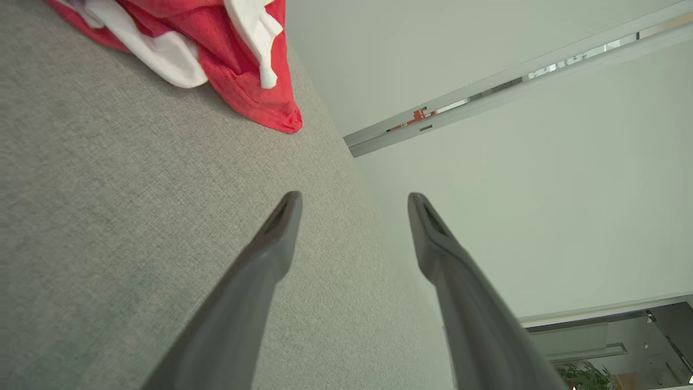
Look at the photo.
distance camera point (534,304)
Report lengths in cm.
104 centimetres.
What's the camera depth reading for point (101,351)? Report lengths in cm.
11 centimetres.
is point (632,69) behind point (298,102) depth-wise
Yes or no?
Yes.
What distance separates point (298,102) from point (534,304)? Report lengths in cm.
124 centimetres.
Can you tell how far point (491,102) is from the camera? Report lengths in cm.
67 centimetres.
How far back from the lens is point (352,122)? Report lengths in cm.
75 centimetres.
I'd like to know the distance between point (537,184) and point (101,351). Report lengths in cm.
94 centimetres.
